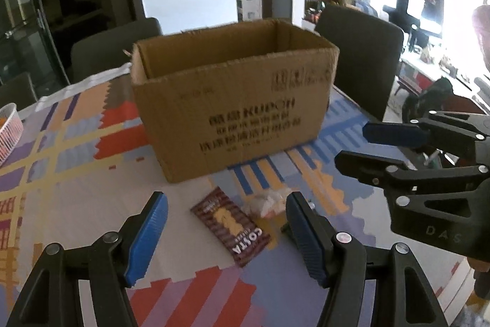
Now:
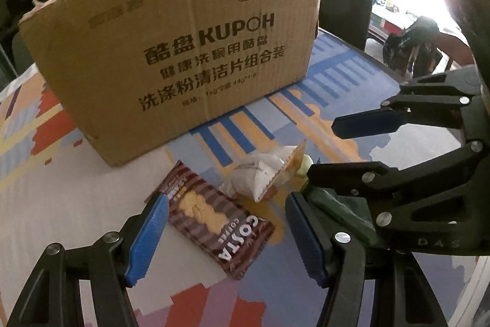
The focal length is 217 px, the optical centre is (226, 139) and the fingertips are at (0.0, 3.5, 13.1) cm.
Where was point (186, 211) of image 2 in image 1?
[218, 219]
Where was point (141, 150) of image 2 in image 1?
[193, 175]
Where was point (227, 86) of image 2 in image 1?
[257, 142]
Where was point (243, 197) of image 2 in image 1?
[255, 216]
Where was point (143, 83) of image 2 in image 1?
[204, 135]
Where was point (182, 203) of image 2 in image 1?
[216, 214]
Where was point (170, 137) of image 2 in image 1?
[214, 170]
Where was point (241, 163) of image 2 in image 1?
[258, 194]
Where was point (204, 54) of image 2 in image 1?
[245, 122]
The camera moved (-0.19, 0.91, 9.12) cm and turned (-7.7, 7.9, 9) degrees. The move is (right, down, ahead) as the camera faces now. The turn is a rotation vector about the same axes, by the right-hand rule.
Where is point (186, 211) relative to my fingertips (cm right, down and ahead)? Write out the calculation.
Same point in image 1: (218, 219)
Lens distortion: small
Corrected for the turn = (218, 219) rotated by (7.7, -7.9, -9) degrees = (199, 191)
Shift in y = 191 - 211 = -20 px
Pixels from centre = 191 - 139 = 52 px
Depth = (focal length * move down - pixels from centre * move ahead) / shift = (217 * 0.91 - 52 * 9.12) / (-20) = (197.47 - 474.24) / (-20) = -276.77 / (-20) = 13.8 cm
Right of the camera ≈ -2.7 cm
Down from the camera ≈ 4.8 cm
Offset = (right, down, depth) - fingertips = (-2.7, 4.8, 13.8) - (0.0, 3.5, 13.1) = (-2.7, 1.3, 0.7) cm
Between the fingers? maybe
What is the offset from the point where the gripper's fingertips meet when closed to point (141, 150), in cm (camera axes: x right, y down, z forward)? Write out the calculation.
Same point in image 1: (193, 175)
Lens distortion: too large to triangulate
Depth by eye ≈ 18.1 cm
Right of the camera ≈ -7.6 cm
Down from the camera ≈ 1.0 cm
Offset = (right, down, depth) - fingertips = (-7.6, 1.0, 18.1) - (0.0, 3.5, 13.1) = (-7.6, -2.5, 5.0) cm
Between the fingers? no
